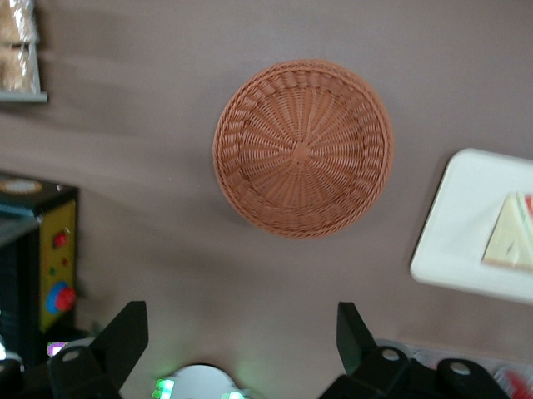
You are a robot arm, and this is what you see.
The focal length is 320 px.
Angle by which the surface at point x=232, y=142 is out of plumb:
36°
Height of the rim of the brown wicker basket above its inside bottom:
44 mm
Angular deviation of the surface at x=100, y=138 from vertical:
90°
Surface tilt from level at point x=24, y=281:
29°
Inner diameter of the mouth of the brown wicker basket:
274 mm
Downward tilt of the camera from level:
73°
